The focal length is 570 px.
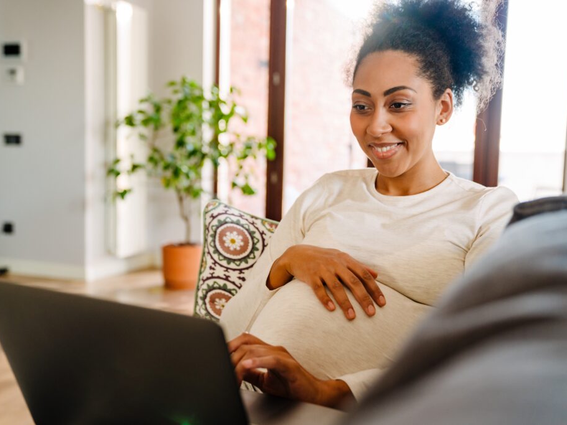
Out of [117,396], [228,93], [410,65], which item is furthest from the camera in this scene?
[228,93]

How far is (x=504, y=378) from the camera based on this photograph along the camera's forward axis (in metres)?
0.24

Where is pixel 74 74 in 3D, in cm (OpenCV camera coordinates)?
(-151, -100, 411)

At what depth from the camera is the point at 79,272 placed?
4.18 metres

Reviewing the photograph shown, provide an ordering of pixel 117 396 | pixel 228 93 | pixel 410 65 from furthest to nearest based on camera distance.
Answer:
pixel 228 93
pixel 410 65
pixel 117 396

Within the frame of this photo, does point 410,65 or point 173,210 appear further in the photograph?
point 173,210

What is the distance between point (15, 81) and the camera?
4.29 meters

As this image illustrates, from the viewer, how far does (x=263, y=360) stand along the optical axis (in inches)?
28.3

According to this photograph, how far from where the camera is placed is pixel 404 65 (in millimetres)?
1115

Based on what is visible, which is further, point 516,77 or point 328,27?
point 328,27

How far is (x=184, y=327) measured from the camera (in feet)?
1.63

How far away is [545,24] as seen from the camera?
355 centimetres

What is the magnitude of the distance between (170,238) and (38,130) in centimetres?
131

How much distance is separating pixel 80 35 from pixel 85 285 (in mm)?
1782

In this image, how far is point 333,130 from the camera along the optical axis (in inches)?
173

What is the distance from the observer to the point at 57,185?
4.24 m

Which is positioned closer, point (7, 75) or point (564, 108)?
point (564, 108)

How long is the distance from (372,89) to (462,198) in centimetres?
27

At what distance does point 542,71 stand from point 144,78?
2920 mm

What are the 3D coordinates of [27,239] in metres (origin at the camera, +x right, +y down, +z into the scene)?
(-1.98, 0.21, 4.36)

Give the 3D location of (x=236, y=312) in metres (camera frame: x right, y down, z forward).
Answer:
(-0.09, 0.20, 1.11)

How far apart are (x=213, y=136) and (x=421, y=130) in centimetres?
308

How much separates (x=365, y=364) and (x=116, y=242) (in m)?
3.71
